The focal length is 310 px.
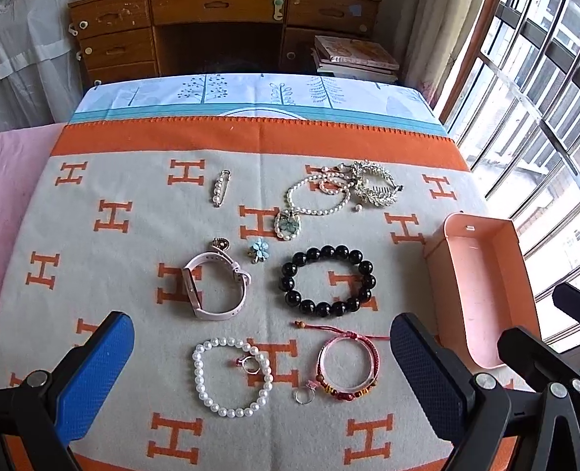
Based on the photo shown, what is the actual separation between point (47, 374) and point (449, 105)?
1190 millimetres

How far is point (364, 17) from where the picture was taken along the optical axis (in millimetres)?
893

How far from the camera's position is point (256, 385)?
244mm

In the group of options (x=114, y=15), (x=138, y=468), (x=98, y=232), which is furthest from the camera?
(x=114, y=15)

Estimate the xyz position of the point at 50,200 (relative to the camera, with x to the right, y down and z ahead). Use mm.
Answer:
(-314, -46, 308)

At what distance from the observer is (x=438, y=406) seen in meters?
0.073

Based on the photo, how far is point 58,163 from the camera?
340 millimetres

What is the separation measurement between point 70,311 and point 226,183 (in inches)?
9.10

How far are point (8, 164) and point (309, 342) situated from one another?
75.4 cm

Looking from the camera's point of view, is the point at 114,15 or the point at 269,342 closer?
the point at 269,342

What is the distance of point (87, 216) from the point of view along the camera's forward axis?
30.4cm

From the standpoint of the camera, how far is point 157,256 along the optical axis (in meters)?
0.293

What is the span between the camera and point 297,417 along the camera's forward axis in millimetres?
233

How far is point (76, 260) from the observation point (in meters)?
0.275

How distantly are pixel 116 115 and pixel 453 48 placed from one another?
0.766 m

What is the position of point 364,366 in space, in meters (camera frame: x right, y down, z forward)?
(0.073, 0.123, 0.263)

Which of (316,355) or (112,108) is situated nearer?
(316,355)

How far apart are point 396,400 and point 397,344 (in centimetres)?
19.1

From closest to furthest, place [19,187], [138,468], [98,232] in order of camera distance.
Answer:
[138,468] < [98,232] < [19,187]

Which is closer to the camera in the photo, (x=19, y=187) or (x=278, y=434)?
(x=278, y=434)

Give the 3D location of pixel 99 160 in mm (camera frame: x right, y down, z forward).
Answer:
(-260, -103, 350)

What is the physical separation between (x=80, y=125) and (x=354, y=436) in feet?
1.827

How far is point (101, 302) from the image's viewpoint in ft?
0.847
